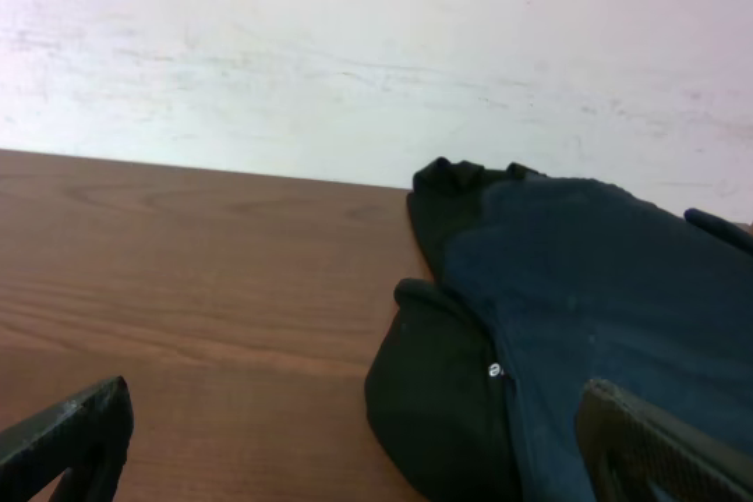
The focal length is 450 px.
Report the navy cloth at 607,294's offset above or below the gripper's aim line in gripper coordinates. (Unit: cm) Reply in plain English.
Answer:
The gripper's vertical error to the navy cloth at 607,294, expressed in its own frame, is 9.3cm down.
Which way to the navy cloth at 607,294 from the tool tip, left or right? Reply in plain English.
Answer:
To reach the navy cloth at 607,294, the hand has to go right.
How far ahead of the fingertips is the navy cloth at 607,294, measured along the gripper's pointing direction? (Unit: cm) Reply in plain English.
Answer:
The forward offset of the navy cloth at 607,294 from the gripper's fingertips along the gripper's pointing direction is 21.0cm.
